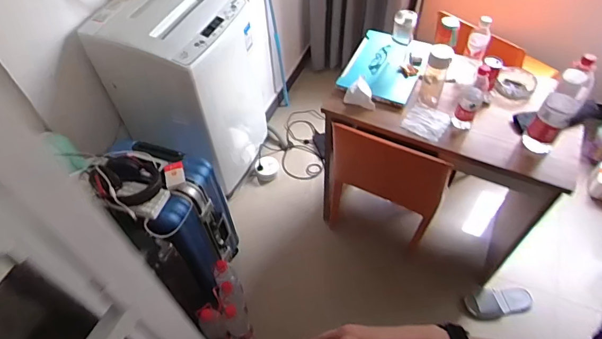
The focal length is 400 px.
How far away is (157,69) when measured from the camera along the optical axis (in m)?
1.501

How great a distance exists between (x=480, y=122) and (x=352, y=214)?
721 millimetres

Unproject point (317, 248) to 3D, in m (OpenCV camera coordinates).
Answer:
(0.096, 0.455, 2.315)

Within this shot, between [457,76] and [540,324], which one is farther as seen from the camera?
[540,324]

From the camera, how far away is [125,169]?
4.248 feet

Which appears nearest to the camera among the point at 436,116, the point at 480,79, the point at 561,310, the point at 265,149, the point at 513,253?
the point at 480,79

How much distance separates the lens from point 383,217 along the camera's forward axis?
1.750 m

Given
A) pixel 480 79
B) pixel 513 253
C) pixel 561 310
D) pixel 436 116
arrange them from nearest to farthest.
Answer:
pixel 480 79, pixel 436 116, pixel 561 310, pixel 513 253

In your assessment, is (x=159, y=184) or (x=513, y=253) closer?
(x=159, y=184)

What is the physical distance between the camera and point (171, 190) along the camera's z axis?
130.2 centimetres

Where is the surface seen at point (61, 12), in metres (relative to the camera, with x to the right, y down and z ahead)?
(-0.891, -0.585, 1.492)

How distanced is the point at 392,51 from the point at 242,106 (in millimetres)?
972

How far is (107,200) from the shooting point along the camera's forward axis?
1196mm

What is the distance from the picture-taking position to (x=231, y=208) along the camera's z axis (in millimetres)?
2276

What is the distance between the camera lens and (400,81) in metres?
1.498

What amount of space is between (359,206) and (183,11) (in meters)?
1.089

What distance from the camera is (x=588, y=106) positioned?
1240mm

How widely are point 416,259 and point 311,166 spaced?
0.813 metres

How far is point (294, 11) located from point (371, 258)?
5.121 ft

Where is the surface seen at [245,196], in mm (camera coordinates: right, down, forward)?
(-317, 152, 2270)

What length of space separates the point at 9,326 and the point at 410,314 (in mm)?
1606

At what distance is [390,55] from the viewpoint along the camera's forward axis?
154.1 centimetres

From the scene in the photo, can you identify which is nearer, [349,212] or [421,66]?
[421,66]
